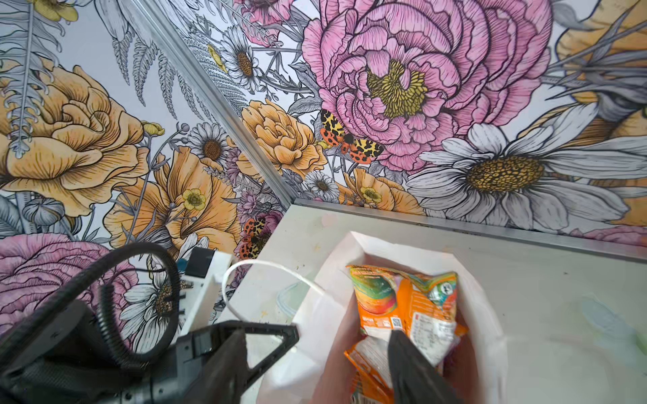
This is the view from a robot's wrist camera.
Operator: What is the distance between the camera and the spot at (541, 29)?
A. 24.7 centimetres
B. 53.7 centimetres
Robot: A. 24.7 centimetres
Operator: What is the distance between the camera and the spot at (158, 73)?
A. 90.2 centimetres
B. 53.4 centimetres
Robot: B. 53.4 centimetres
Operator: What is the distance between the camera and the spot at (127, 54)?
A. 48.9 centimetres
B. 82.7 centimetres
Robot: A. 48.9 centimetres
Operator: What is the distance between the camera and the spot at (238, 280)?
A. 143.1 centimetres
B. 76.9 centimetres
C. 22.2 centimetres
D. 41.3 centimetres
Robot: B. 76.9 centimetres
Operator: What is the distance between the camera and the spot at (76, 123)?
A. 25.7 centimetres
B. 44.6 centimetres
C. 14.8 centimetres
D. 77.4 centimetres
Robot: B. 44.6 centimetres
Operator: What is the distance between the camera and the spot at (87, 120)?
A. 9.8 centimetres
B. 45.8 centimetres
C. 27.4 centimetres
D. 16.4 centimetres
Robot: B. 45.8 centimetres
